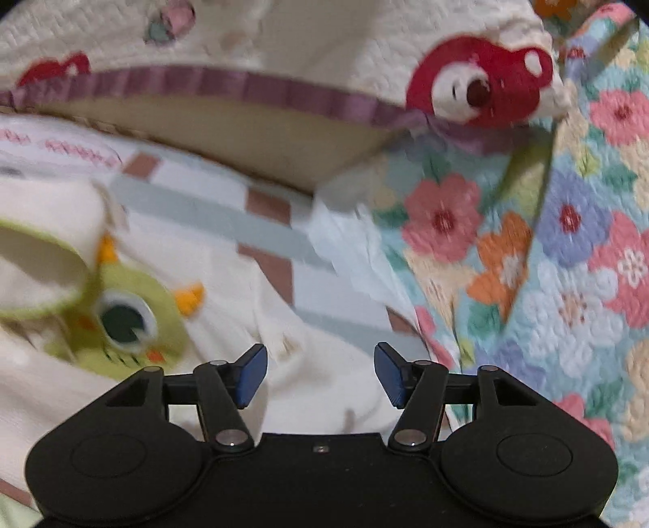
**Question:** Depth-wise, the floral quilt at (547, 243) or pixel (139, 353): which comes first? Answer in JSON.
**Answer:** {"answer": "pixel (139, 353)"}

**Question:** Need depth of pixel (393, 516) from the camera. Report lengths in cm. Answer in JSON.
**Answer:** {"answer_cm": 3.5}

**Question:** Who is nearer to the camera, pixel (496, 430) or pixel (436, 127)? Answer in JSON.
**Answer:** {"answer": "pixel (496, 430)"}

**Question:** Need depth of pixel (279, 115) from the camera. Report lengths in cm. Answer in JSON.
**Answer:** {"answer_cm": 37.5}

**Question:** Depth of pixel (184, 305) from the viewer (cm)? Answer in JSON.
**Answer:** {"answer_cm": 23.5}

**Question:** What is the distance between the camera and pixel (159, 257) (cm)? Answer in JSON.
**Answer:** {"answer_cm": 25.5}

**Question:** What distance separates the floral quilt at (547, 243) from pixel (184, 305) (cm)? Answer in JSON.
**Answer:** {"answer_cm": 48.7}

